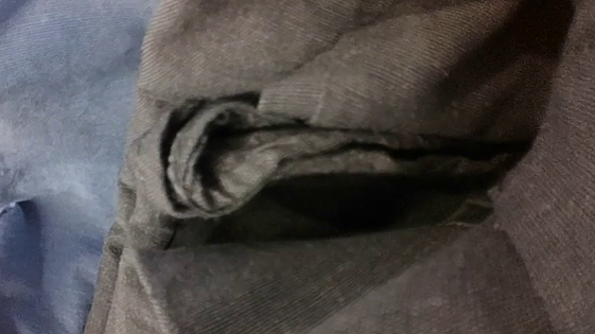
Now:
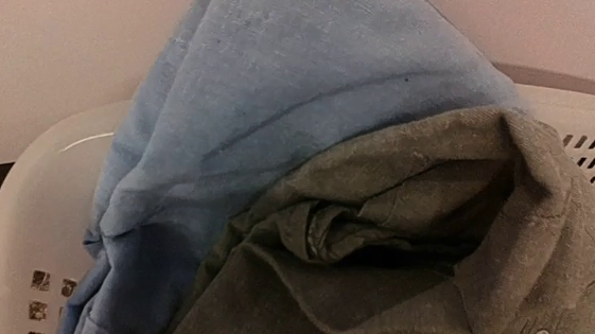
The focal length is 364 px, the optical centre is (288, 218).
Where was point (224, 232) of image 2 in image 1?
[115, 195]
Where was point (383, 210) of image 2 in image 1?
[307, 89]
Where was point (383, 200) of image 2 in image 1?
[305, 71]
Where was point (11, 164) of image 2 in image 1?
out of view
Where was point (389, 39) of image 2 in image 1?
out of view
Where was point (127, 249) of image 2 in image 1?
out of view
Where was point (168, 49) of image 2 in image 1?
out of view
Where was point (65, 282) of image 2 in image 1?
out of view
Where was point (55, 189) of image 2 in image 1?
out of view
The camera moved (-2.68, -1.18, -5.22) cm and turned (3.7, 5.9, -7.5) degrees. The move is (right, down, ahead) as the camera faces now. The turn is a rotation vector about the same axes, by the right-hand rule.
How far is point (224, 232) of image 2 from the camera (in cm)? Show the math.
In image 1: (115, 195)
Lens distortion: too large to triangulate
Depth by eye: about 13.0 cm
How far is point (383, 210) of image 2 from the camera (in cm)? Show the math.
In image 1: (307, 89)
Lens distortion: small
With the camera's turn undone = (307, 89) rotated by (-3.7, -5.9, 7.5) degrees = (284, 116)
Disparity in x = 284 - 383 = -99 px
Pixels from centre = 284 - 288 = -4 px
Depth = (focal length * move right - pixels from centre * move ahead) / disparity = (364 * (-2.68) - (-4) * (-5.22)) / (-99) = (-975.52 - 20.88) / (-99) = -996.4 / (-99) = 10.1 cm
